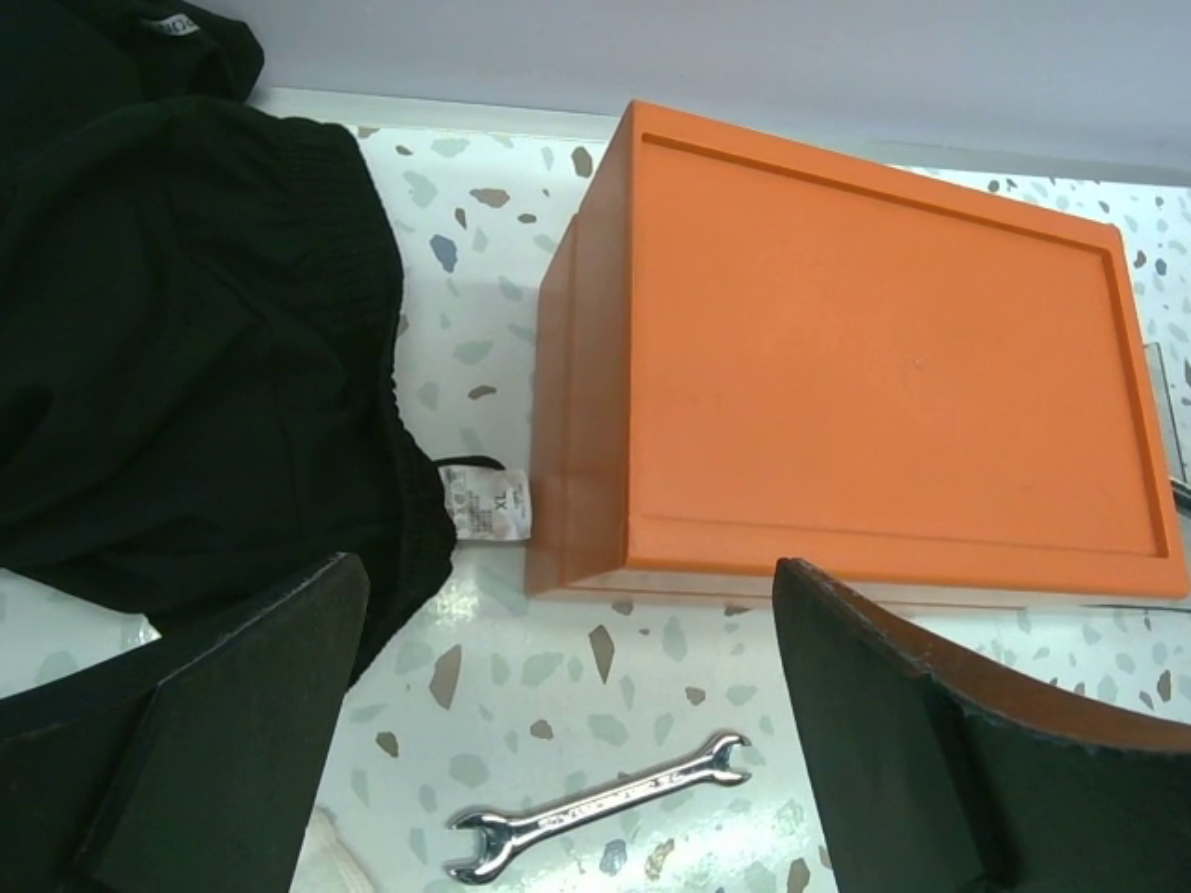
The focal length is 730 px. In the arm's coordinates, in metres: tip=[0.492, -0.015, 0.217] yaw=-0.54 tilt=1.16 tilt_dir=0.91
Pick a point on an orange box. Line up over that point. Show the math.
Orange box: pixel (866, 371)
Where the gripper would land: (461, 630)
Gap right in the image: about 0.121 m
Gap up in the image: about 0.083 m
Image right, in the arm's axes = (cos(yaw), sin(yaw)) = (cos(-0.54), sin(-0.54)) = (0.858, -0.514)
Image up, in the arm's axes = (-sin(yaw), cos(yaw)) = (0.514, 0.858)
Move = gap right * image right + gap up * image up = 0.121 * (0.858, -0.514) + 0.083 * (0.514, 0.858) = (0.146, 0.009) m
Target = tip + move = (0.492, -0.015) + (0.146, 0.009) = (0.638, -0.006) m
Distance to move = sqrt(0.146^2 + 0.009^2) = 0.146 m
Lined up before moving (within 0.02 m)? 0.146 >= 0.02, so no
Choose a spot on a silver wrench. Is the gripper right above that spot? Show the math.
Silver wrench: pixel (507, 832)
Where the gripper would land: (461, 630)
Gap right in the image: about 0.024 m
Gap up in the image: about -0.086 m
Image right, in the arm's axes = (cos(yaw), sin(yaw)) = (cos(-0.54), sin(-0.54)) = (0.858, -0.514)
Image up, in the arm's axes = (-sin(yaw), cos(yaw)) = (0.514, 0.858)
Move = gap right * image right + gap up * image up = 0.024 * (0.858, -0.514) + (-0.086) * (0.514, 0.858) = (-0.024, -0.086) m
Target = tip + move = (0.492, -0.015) + (-0.024, -0.086) = (0.468, -0.101) m
Distance to move = sqrt((-0.024)^2 + (-0.086)^2) = 0.089 m
Lined up (within 0.02 m)? 0.089 >= 0.02, so no
